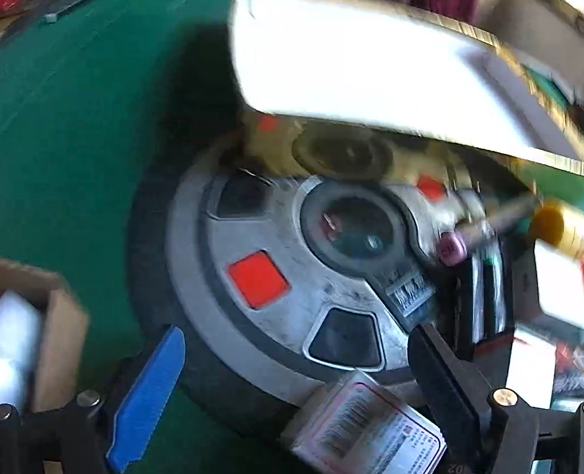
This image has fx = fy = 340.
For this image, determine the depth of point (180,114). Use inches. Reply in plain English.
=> Roughly 8.0 inches.
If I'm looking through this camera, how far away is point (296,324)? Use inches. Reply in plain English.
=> It's roughly 5.6 inches from the lens.
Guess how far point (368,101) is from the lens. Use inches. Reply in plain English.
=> Somewhere near 9.4 inches.
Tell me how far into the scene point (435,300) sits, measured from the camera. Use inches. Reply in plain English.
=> The camera is 6.2 inches from point (435,300).
